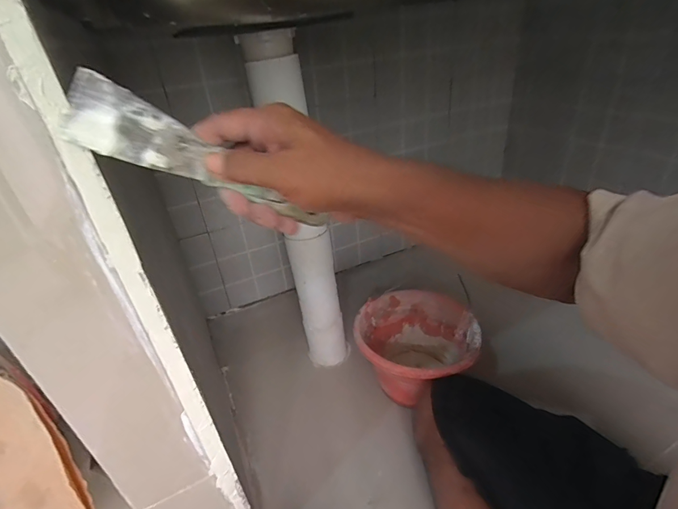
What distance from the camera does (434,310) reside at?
835 millimetres

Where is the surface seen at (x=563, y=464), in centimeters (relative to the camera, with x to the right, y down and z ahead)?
(31.8, 29.8, 52.7)

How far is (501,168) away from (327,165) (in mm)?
1209

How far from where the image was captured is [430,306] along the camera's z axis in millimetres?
835

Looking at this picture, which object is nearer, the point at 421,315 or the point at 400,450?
the point at 400,450

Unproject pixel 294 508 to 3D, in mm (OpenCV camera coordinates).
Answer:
(-76, 429, 631)

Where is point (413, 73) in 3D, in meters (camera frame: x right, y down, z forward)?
(0.199, -0.484, 0.990)

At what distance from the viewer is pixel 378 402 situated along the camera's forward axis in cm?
78.8

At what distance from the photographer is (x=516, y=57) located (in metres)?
1.06

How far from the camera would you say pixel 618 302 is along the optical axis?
0.844 feet

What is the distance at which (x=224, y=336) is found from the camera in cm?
99.6

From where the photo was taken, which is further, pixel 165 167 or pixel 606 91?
pixel 606 91

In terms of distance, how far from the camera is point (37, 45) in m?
0.23

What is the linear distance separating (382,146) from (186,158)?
2.734 feet

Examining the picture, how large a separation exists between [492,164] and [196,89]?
0.96m

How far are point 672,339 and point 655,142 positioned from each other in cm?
93.2

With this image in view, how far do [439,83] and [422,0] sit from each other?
0.676ft

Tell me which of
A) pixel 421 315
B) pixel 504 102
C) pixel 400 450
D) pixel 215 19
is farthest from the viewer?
pixel 504 102

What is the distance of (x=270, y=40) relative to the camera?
21.66 inches

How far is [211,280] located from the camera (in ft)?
3.30

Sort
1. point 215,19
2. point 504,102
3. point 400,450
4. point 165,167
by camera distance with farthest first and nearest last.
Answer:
point 504,102 > point 400,450 > point 215,19 > point 165,167

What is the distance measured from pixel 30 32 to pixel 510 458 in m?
0.69

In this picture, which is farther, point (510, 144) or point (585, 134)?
point (510, 144)
